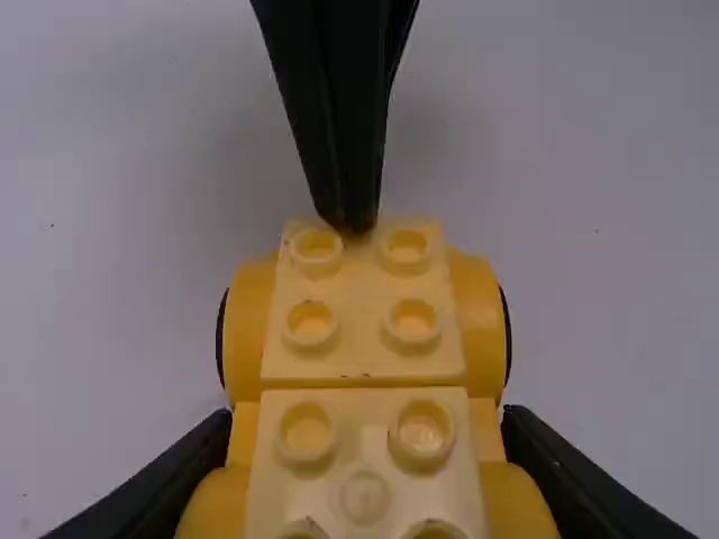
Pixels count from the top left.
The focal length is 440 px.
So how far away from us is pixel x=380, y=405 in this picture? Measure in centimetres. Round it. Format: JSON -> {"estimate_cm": 6}
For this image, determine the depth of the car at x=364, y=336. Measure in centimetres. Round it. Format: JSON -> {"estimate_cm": 7}
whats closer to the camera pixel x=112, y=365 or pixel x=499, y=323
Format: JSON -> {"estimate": "pixel x=499, y=323"}
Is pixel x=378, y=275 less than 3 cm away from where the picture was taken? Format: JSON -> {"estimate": false}
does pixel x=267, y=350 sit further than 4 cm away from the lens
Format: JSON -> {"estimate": true}
